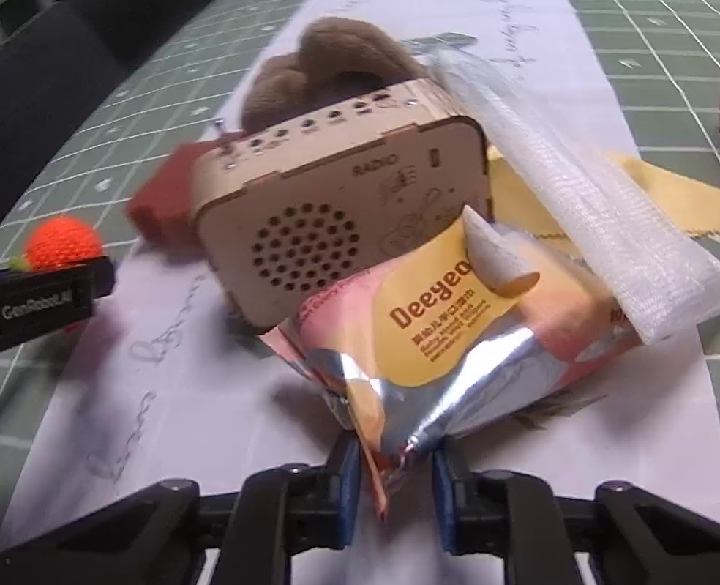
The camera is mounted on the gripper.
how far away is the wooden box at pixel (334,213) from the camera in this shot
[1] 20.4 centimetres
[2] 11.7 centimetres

1

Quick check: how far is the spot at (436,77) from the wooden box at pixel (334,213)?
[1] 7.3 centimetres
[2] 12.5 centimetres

1

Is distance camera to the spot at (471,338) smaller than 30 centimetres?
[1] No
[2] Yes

2

